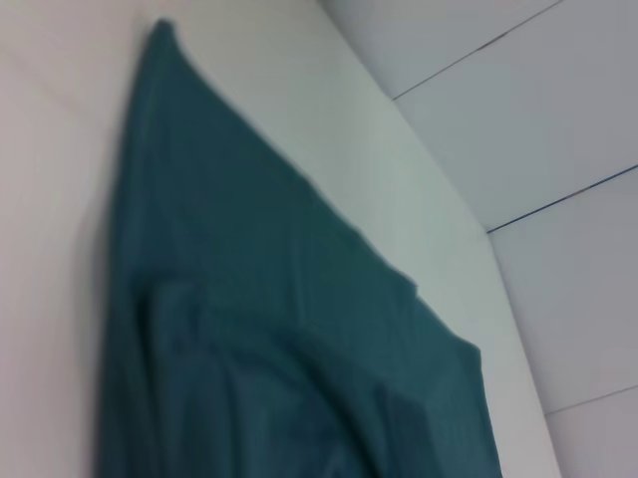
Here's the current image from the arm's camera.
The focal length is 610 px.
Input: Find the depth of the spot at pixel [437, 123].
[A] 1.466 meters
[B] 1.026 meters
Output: [B]
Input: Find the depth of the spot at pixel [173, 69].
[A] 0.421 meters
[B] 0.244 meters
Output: [A]
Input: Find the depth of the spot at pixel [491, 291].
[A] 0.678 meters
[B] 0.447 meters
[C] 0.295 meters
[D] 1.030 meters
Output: [D]
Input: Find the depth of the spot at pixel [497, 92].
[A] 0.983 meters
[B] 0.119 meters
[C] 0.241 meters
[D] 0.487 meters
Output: [A]
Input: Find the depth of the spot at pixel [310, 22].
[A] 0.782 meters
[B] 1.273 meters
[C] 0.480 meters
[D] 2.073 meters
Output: [A]
